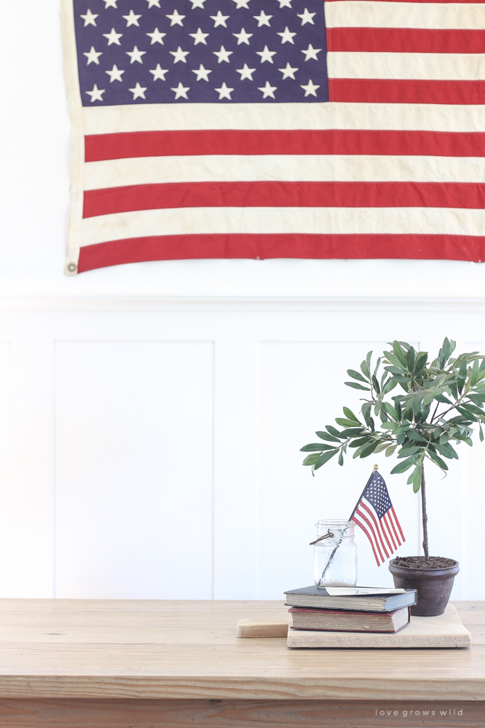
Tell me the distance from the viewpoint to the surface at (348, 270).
7.6 ft
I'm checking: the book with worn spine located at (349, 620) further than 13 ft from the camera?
no
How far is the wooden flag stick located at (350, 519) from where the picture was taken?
5.9 ft
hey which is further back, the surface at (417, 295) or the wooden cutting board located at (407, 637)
the surface at (417, 295)
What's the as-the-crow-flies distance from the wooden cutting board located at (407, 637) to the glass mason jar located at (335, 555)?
0.7 ft
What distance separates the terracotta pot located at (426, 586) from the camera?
5.8 ft
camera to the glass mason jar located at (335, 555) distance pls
5.8 ft
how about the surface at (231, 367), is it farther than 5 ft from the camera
yes
